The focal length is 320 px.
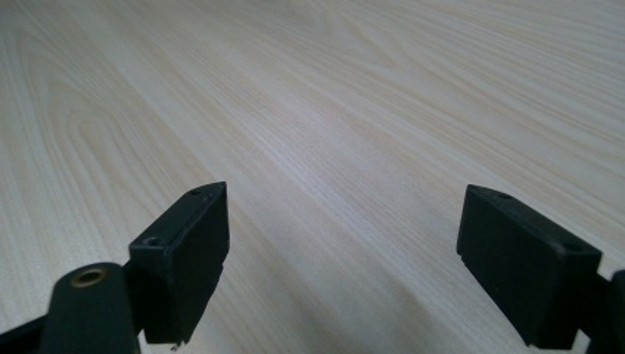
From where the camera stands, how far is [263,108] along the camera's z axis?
0.188 meters

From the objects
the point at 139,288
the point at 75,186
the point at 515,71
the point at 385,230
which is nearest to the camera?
the point at 139,288

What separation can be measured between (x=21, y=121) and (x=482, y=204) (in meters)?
0.247

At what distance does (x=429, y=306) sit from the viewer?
0.122m

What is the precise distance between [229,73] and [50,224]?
12.8 cm

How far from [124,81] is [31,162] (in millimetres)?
72

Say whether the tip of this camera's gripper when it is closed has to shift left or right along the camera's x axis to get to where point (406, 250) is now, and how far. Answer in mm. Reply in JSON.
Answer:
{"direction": "right", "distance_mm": 31}

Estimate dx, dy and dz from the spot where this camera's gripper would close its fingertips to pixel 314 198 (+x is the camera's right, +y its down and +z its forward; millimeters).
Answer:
(-8, 4, 39)

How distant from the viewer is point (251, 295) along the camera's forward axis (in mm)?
127

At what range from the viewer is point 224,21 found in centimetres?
24.5

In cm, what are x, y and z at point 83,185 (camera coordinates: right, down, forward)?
(-11.7, 0.4, 16.2)

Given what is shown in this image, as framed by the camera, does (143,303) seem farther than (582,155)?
No

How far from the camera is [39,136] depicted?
0.602 ft

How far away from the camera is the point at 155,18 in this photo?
25.2 cm

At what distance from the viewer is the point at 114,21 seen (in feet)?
0.828

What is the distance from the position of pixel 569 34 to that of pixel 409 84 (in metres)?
0.124

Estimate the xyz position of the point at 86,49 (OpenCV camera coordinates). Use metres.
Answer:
(-0.165, -0.093, 0.232)

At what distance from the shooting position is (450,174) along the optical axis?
155 mm

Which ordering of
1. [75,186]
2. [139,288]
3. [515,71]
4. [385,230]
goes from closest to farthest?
[139,288] < [385,230] < [75,186] < [515,71]

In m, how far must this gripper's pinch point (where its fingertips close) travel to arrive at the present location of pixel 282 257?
0.042

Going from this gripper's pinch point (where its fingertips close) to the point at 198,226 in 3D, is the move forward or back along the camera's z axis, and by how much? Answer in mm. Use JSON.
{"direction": "back", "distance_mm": 36}

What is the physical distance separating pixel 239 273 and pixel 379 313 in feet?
0.190

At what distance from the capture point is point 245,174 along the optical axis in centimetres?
16.1

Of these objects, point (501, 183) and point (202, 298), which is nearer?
point (202, 298)

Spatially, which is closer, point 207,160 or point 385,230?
point 385,230

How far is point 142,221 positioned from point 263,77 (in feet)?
0.366

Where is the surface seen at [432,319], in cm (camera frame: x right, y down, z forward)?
(4.5, 5.3, 11.9)
